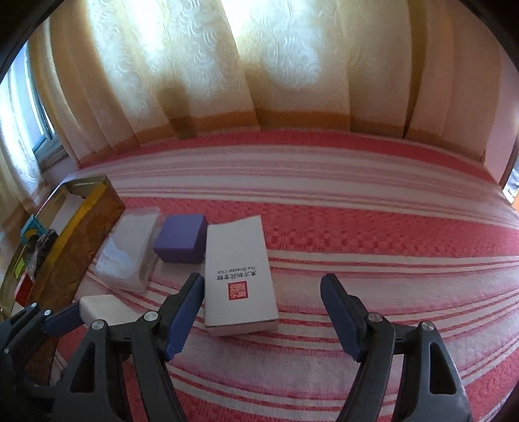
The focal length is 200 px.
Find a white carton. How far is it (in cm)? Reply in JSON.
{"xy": [240, 276], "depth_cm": 11.2}
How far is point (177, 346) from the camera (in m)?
0.068
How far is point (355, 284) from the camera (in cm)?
12.4
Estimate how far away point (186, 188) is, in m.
0.221
